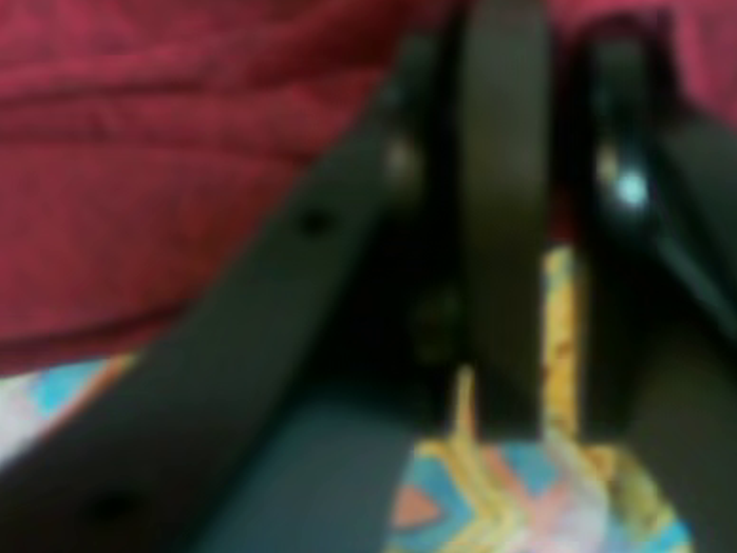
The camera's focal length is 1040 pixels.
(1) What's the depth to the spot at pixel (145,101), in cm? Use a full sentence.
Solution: The spot at pixel (145,101) lies at roughly 16.4 cm from the camera.
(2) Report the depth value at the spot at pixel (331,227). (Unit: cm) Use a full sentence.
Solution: From the viewpoint of this photo, the spot at pixel (331,227) is 8.7 cm away.
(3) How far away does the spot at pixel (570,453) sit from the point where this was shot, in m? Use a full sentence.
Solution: From the lens, the spot at pixel (570,453) is about 0.169 m away.
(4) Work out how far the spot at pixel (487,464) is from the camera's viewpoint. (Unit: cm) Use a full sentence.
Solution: Measured from the camera, the spot at pixel (487,464) is 17.4 cm away.
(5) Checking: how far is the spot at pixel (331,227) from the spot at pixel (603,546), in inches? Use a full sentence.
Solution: The distance from the spot at pixel (331,227) to the spot at pixel (603,546) is 4.1 in.
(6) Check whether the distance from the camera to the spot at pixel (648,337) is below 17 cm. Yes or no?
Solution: Yes.
